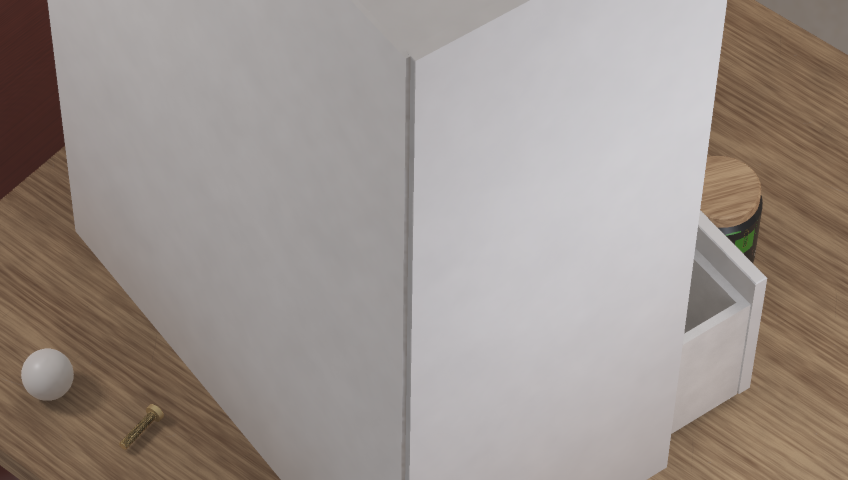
Q: Check whether the distance from the camera to the ball at (47,374) exceeds 1m. Return a boolean.
A: True
Q: how far the bolt at (142,425) from the ball at (47,374)
Reply in plain English.
A: Straight-line distance, the bolt at (142,425) to the ball at (47,374): 0.09m.
Q: Point (705,44) or point (242,373), which one's closer? Reply in plain English.
A: Between point (242,373) and point (705,44), the one that comes first in depth is point (705,44).
